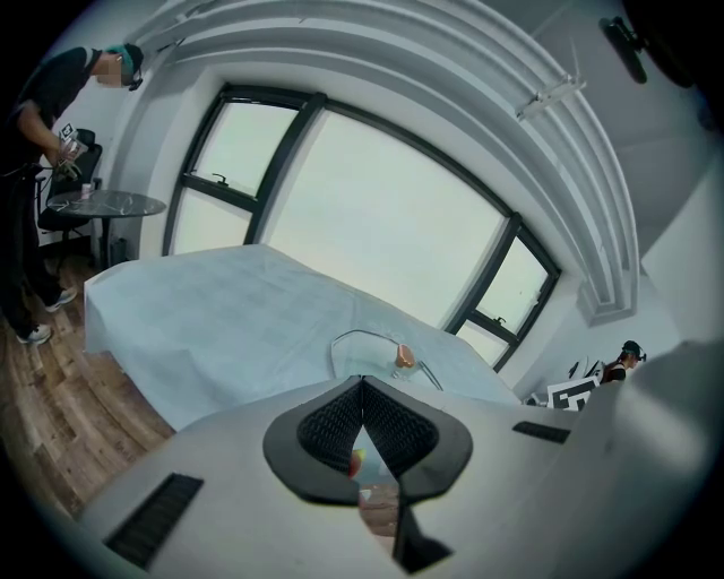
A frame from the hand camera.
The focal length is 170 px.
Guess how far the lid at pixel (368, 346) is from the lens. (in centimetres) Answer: 44.7 cm
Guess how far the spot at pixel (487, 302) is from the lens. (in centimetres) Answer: 126.9 cm
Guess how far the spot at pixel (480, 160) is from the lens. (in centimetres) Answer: 76.3 cm
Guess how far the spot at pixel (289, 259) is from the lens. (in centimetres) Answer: 79.6 cm
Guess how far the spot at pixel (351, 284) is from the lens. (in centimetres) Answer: 124.1 cm
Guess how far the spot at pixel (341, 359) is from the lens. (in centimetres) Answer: 35.0 cm
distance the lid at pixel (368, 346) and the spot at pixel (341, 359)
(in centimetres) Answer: 11.5 cm
